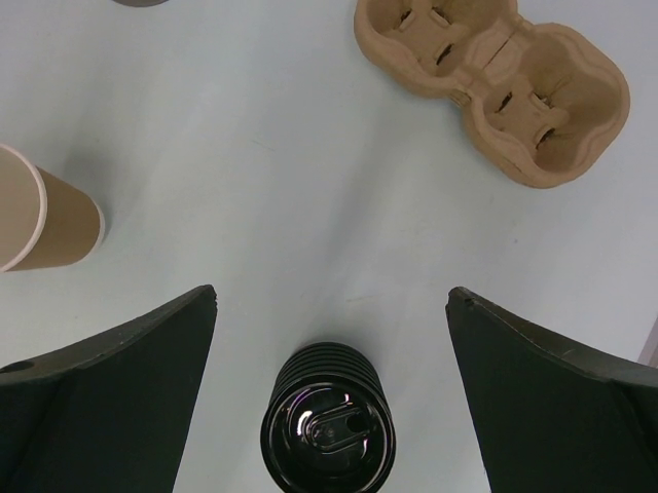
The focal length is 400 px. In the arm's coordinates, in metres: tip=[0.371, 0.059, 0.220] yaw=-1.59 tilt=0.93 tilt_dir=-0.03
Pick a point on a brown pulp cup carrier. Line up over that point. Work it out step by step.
Brown pulp cup carrier: pixel (542, 98)
Where the gripper would land: (329, 279)
Error right in the picture ≈ 0.176 m
Error up in the picture ≈ 0.149 m
Picture right, in the arm's axes = (cos(yaw), sin(yaw)) = (cos(-1.59), sin(-1.59)) = (-0.019, -1.000)
Picture up, in the arm's axes = (-sin(yaw), cos(yaw)) = (1.000, -0.019)
Move = error right · picture right + error up · picture up = 0.176 · (-0.019, -1.000) + 0.149 · (1.000, -0.019) = (0.146, -0.179) m
New position = tip + move = (0.371, 0.059) + (0.146, -0.179) = (0.517, -0.120) m
Length of the move = √(0.146² + (-0.179)²) = 0.231 m
Already lined up (within 0.02 m)? 0.231 ≥ 0.02, so no
